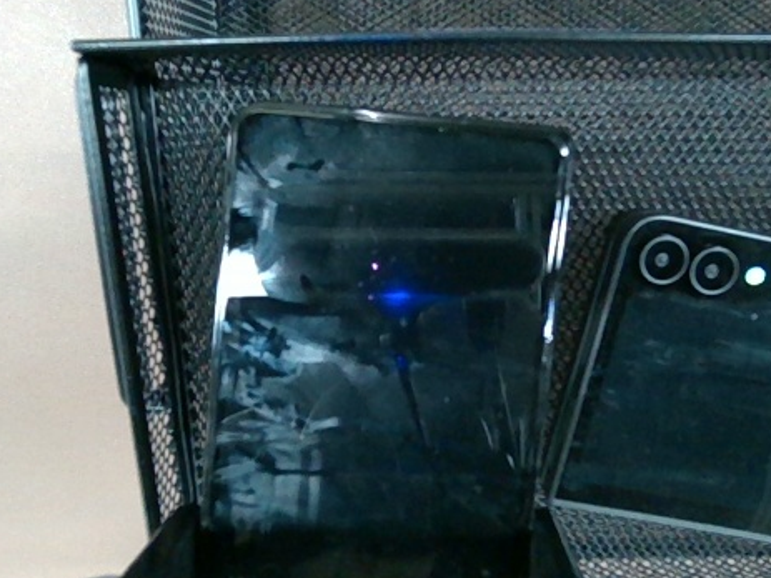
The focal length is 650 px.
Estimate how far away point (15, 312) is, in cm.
30.5
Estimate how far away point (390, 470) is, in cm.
13.8
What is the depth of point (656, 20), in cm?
27.4
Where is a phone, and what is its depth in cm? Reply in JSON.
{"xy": [728, 338], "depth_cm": 16.5}
